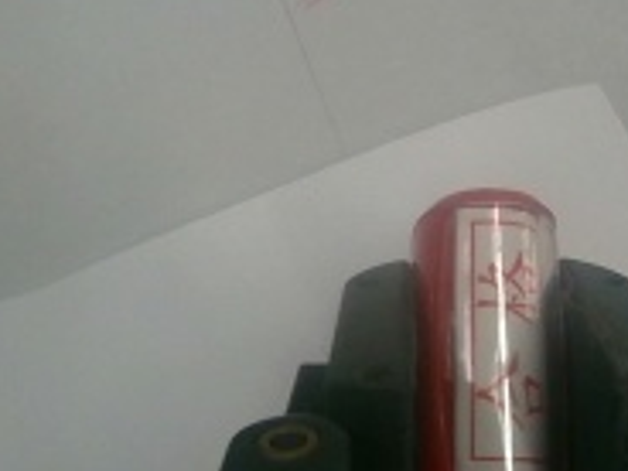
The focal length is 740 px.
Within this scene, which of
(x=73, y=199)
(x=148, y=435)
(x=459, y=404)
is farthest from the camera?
(x=73, y=199)

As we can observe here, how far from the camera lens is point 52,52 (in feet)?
0.62

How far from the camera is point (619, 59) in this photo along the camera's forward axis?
0.17m

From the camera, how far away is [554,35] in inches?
7.06

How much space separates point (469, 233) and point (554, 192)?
7.6 centimetres

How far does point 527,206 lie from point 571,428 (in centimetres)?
2.9

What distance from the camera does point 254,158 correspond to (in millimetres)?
173

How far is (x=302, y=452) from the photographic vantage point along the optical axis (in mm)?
69

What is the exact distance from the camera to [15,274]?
0.17 meters

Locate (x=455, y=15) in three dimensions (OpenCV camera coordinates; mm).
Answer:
(35, -54, 184)

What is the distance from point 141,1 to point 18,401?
3.92 inches

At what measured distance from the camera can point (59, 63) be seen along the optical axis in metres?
0.19

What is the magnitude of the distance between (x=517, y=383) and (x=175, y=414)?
8.5 centimetres

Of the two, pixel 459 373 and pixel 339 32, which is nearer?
pixel 459 373

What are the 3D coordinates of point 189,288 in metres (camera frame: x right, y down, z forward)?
(-0.026, 0.011, 0.161)

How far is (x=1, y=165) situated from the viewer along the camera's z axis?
17.8cm

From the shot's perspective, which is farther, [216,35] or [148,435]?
[216,35]

